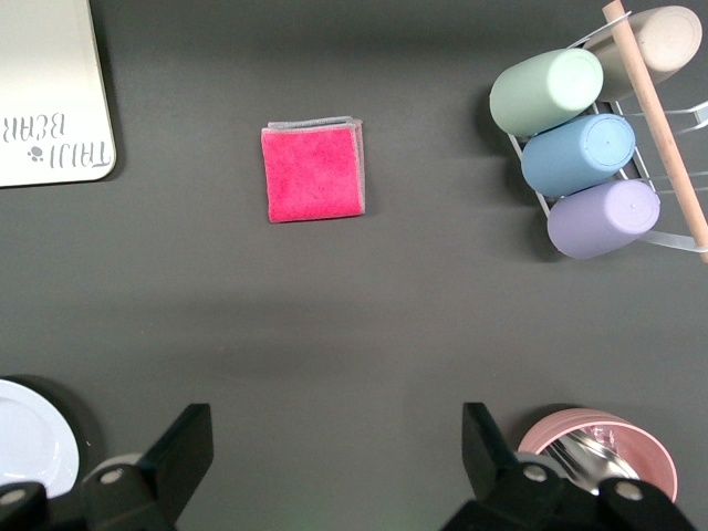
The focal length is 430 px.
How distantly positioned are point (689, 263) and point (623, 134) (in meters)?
0.29

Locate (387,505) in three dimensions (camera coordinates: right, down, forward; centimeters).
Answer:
(4.5, 35.4, 63.3)

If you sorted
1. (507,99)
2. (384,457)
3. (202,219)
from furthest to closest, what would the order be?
(384,457) > (202,219) > (507,99)

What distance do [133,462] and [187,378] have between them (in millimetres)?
532

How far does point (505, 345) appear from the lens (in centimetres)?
58.6

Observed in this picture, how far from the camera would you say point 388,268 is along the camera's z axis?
568 millimetres

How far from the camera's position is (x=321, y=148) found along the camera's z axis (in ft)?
1.72

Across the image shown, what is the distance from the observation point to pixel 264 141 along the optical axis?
1.711 feet

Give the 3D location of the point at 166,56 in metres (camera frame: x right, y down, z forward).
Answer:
(-0.235, -0.259, 0.523)

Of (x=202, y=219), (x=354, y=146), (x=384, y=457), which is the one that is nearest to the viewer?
(x=354, y=146)

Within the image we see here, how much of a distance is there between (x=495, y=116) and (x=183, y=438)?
45.4 centimetres

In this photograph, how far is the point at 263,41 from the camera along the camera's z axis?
0.52 m

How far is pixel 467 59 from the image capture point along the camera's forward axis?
1.694 ft

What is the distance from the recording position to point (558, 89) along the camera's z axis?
1.221ft

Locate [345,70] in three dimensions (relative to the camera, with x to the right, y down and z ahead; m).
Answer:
(-0.014, -0.241, 0.521)

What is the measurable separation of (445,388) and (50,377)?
56.5 centimetres

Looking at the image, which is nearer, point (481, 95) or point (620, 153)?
point (620, 153)

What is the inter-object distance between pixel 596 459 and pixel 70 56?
32.88 inches

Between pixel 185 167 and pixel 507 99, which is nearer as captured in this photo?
pixel 507 99

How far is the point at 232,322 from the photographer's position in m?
0.59

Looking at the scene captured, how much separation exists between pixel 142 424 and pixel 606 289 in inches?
26.76

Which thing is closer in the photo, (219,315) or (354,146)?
(354,146)

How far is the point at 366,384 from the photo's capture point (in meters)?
0.60
